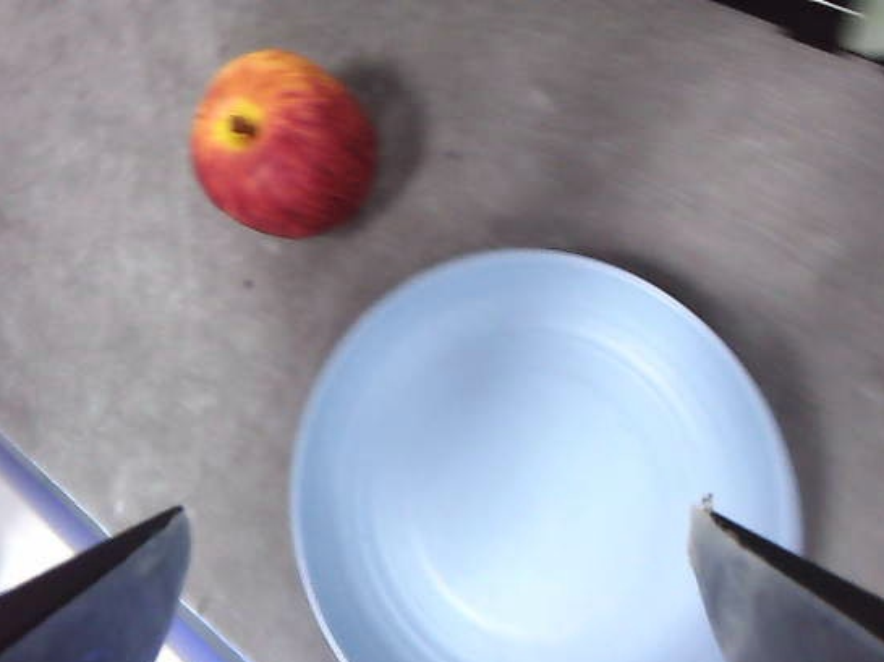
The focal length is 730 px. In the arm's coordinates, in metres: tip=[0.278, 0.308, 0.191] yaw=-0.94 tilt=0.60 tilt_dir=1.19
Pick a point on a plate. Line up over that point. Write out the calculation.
Plate: pixel (549, 507)
Going straight down, the gripper lands at: (593, 505)
Gap right in the image ≈ -0.018 m
Gap up in the image ≈ -0.001 m
Image right, in the arm's axes = (cos(yaw), sin(yaw)) = (cos(-0.94), sin(-0.94)) = (0.590, -0.808)
Image up, in the arm's axes = (-sin(yaw), cos(yaw)) = (0.808, 0.590)
Move = gap right * image right + gap up * image up = -0.018 * (0.590, -0.808) + (-0.001) * (0.808, 0.590) = (-0.011, 0.014) m
Target = tip + move = (0.278, 0.308) + (-0.011, 0.014) = (0.267, 0.322) m
Distance to move = sqrt((-0.011)^2 + 0.014^2) = 0.018 m
Lined up already (within 0.02 m)? 0.018 < 0.02, so yes
